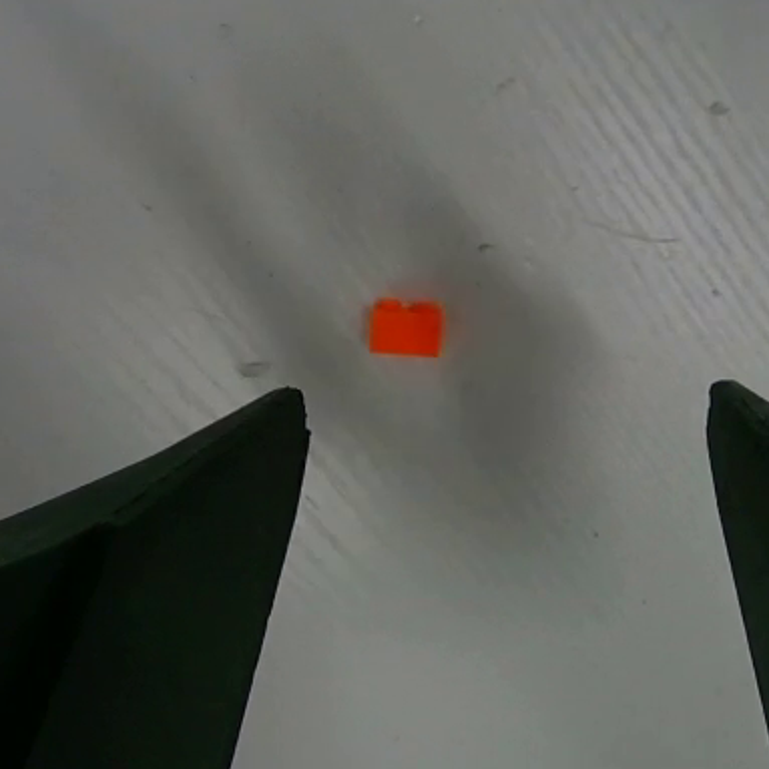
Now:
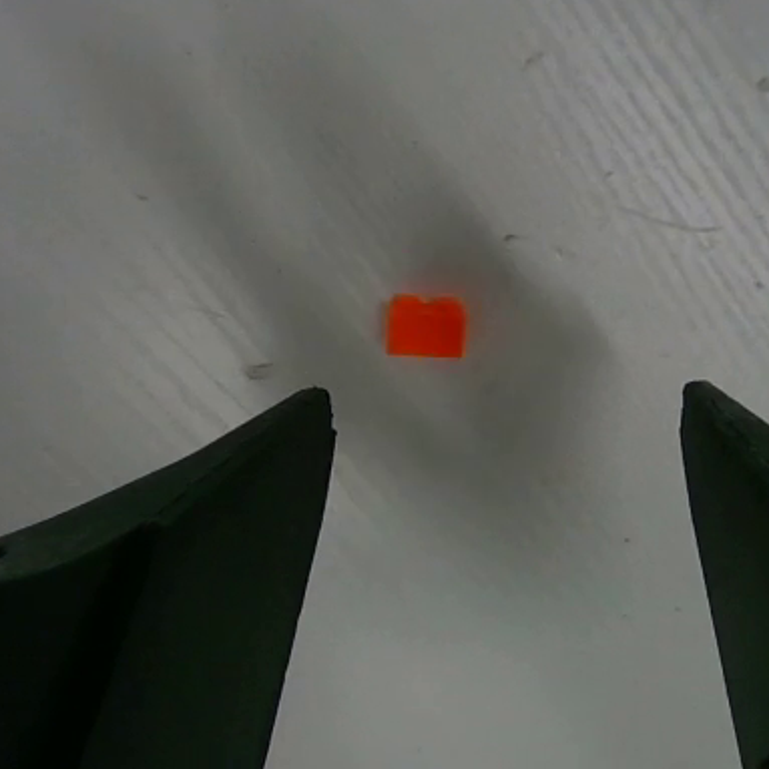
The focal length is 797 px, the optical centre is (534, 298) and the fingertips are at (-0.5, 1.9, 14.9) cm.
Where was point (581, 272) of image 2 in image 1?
[550, 279]
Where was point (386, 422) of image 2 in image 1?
[370, 417]
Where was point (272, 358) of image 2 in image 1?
[264, 357]
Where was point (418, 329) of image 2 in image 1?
[400, 330]
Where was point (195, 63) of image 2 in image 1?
[198, 87]
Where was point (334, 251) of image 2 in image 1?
[322, 258]
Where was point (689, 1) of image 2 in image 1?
[647, 32]
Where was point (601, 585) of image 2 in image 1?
[585, 576]
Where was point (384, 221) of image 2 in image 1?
[368, 231]
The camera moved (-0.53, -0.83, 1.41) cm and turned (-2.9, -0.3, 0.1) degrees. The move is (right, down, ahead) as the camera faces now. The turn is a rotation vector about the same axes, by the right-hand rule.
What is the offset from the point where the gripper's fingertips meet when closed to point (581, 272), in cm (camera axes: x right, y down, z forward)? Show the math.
Match in image 1: (550, 279)
Lens distortion: small
With the camera's turn undone = (550, 279) rotated by (2.9, 0.3, -0.1) degrees = (554, 239)
Shift in y = 239 - 272 = -33 px
Pixels from centre = 239 - 298 = -59 px
Depth = (focal length * move down - pixels from centre * move ahead) / shift = (797 * (-0.83) - (-59) * 1.41) / (-33) = (-661.51 - (-83.19)) / (-33) = -578.32 / (-33) = 17.5 cm
Right of the camera = (x - centre x) * depth / focal length = (581 - 534) * 17.5 / 797 = 1.0 cm
Down from the camera = (y - centre y) * depth / focal length = (272 - 298) * 17.5 / 797 = -0.6 cm
Offset = (right, down, depth) - fingertips = (1.0, -0.6, 17.5) - (-0.5, 1.9, 14.9) = (1.5, -2.5, 2.6) cm
Would the fingertips close on that exact spot? no
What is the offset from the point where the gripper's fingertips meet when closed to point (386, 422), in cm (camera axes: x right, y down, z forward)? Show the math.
Match in image 1: (370, 417)
Lens distortion: small
With the camera's turn undone = (370, 417) rotated by (2.9, 0.3, -0.1) degrees = (376, 376)
Shift in y = 376 - 422 = -46 px
Pixels from centre = 376 - 298 = 78 px
Depth = (focal length * move down - pixels from centre * move ahead) / shift = (797 * (-0.83) - 78 * 1.41) / (-46) = (-661.51 - 109.98) / (-46) = -771.49 / (-46) = 16.8 cm
Right of the camera = (x - centre x) * depth / focal length = (386 - 534) * 16.8 / 797 = -3.1 cm
Down from the camera = (y - centre y) * depth / focal length = (422 - 298) * 16.8 / 797 = 2.6 cm
Offset = (right, down, depth) - fingertips = (-3.1, 2.6, 16.8) - (-0.5, 1.9, 14.9) = (-2.6, 0.7, 1.9) cm
Would the fingertips close on that exact spot? no
